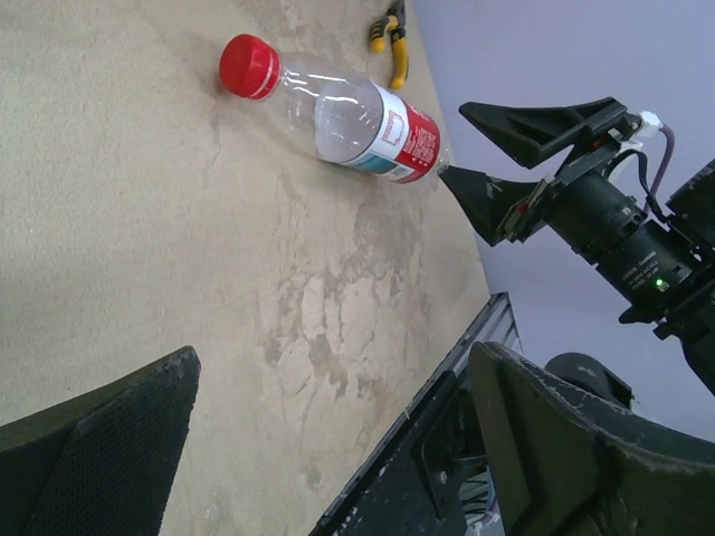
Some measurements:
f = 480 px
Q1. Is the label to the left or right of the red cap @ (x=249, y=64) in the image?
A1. right

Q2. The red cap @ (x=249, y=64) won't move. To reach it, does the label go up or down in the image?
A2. up

